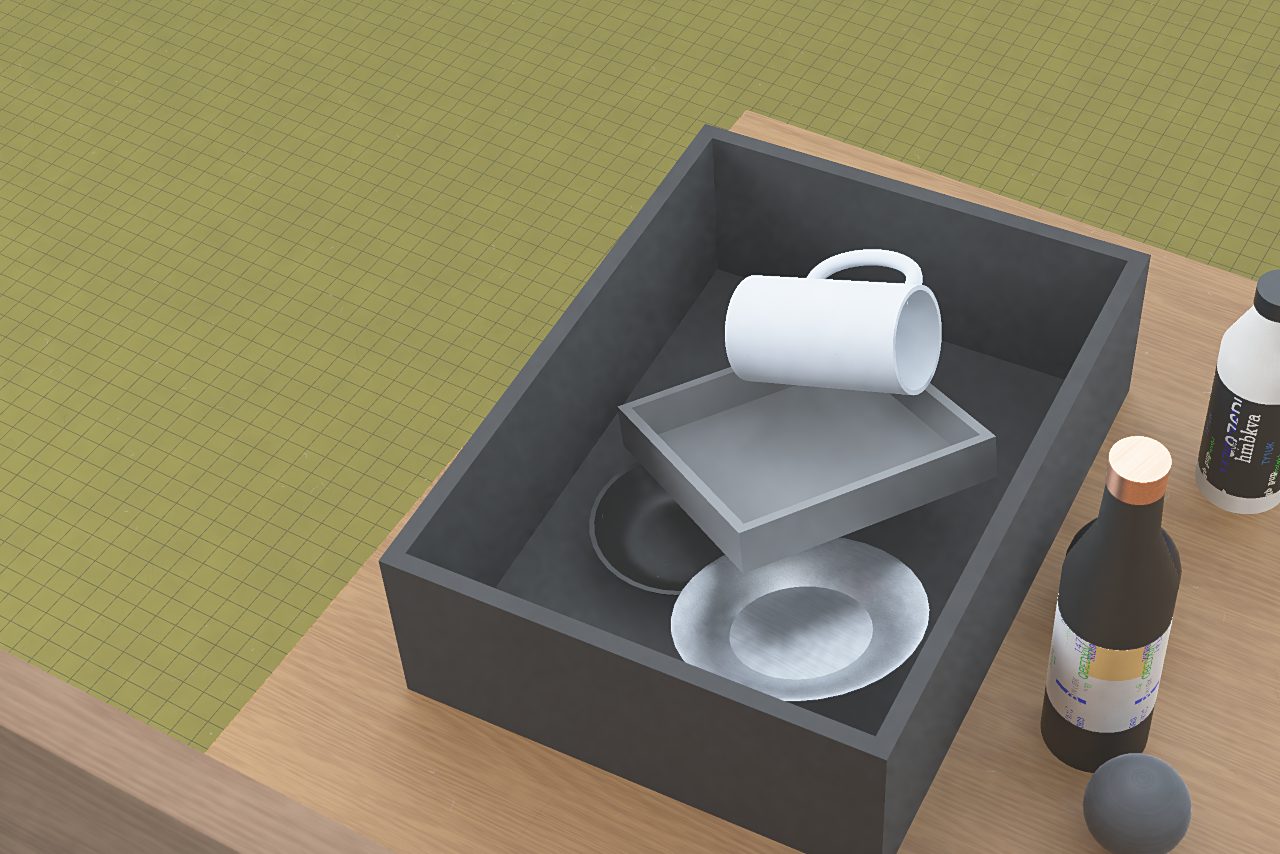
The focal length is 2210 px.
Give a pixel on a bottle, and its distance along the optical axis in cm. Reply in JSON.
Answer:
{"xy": [1113, 617], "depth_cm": 112.7}

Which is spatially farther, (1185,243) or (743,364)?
(1185,243)

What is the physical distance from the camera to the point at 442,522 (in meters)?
1.24

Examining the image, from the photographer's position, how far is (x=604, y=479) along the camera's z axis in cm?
139.0

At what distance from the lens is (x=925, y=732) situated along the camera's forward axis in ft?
3.83

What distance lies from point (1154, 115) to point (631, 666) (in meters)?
1.55

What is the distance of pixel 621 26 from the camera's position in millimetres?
2676

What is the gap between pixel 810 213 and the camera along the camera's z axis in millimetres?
1431

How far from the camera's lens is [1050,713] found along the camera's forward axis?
1221 mm

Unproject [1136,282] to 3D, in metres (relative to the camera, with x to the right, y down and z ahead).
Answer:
(0.296, -0.086, 1.316)

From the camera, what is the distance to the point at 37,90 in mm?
2655

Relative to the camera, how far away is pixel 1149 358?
1438 mm

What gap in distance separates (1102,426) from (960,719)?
231 millimetres

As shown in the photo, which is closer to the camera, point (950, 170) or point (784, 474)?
point (784, 474)

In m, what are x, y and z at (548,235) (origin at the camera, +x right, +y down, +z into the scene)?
(-0.101, -0.211, 2.434)

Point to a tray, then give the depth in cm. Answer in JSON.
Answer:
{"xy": [800, 458], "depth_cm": 134.4}

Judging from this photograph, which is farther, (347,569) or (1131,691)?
(347,569)

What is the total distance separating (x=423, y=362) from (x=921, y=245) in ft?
3.27

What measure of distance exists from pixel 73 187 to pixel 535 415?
138.2 cm
